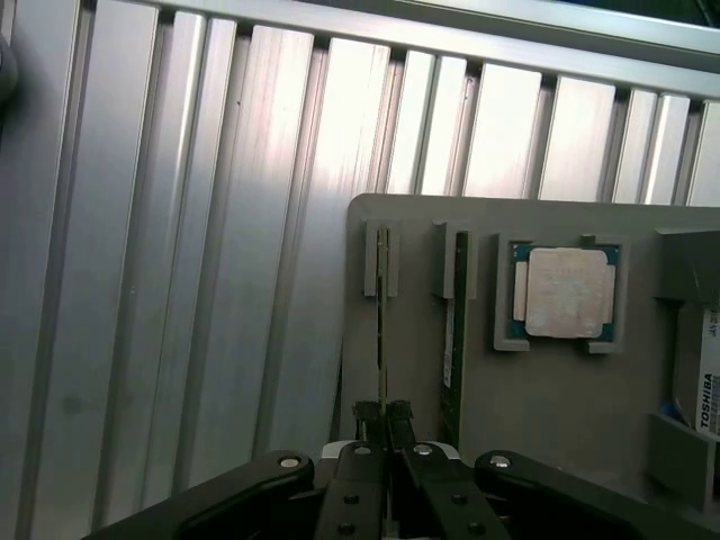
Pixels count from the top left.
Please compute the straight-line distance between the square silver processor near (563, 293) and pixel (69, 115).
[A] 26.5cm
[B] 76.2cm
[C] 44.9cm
A
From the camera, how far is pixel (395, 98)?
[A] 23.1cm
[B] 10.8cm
A
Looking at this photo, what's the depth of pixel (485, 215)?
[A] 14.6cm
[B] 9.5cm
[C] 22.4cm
C
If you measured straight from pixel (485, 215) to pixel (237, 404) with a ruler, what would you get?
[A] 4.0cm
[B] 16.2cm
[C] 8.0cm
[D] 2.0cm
B
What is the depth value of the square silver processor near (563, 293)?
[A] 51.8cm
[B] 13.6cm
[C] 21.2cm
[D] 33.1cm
C
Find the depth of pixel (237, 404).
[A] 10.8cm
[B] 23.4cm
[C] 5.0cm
B
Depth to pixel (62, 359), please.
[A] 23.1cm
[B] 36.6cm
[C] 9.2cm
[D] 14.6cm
A
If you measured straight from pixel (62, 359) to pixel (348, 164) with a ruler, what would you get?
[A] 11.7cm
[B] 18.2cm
B
